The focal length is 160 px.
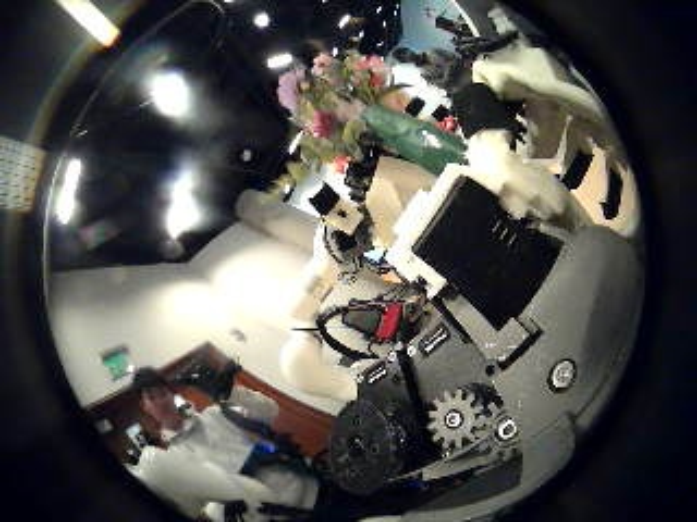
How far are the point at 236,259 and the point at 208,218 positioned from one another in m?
1.140

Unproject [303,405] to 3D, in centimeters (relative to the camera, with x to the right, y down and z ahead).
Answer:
(-34.3, 129.4, 109.3)

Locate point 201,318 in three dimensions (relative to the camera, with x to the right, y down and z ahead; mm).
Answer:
(-1627, 707, 1437)

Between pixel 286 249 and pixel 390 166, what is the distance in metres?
2.764

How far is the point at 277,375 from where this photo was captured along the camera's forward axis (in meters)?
1.313

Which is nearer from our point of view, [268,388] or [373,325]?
[268,388]

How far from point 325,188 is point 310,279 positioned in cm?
31.3

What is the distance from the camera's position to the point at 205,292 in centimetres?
169.7

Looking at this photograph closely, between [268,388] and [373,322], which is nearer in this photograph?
[268,388]

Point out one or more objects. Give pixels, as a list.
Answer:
- flowers (332, 92)

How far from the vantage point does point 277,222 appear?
260.4 centimetres

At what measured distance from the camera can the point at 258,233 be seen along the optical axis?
9.221 feet

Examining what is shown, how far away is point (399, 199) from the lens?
156mm

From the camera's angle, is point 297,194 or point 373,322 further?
point 297,194

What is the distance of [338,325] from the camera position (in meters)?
2.232

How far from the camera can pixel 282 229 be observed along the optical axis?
103.24 inches

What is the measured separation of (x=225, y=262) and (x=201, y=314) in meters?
0.899

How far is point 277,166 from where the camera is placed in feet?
10.806
